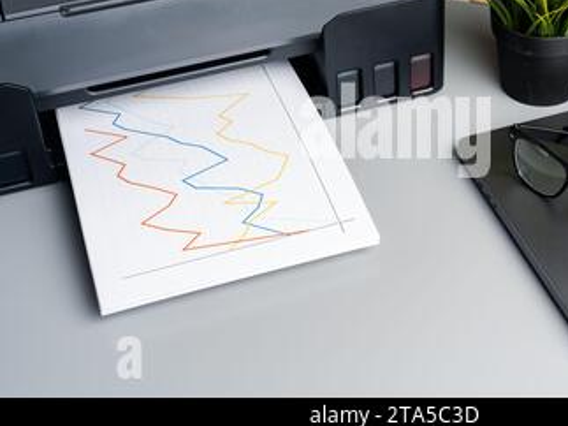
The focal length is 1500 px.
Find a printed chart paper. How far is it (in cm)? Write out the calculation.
Pixel: (206, 185)
Opposite edges: (76, 196), (347, 171)
Span in the image = sqrt((347 - 76)^2 + (196 - 171)^2) = 272 px
Physical span ≈ 20.9 cm
Depth = focal length * physical span / span in the image = 1500 * 20.9 / 272 = 115.3 cm
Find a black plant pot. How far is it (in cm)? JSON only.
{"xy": [542, 64], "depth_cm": 124.1}
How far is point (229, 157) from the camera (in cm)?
117.7
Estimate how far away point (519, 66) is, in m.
1.255
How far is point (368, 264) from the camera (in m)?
1.131
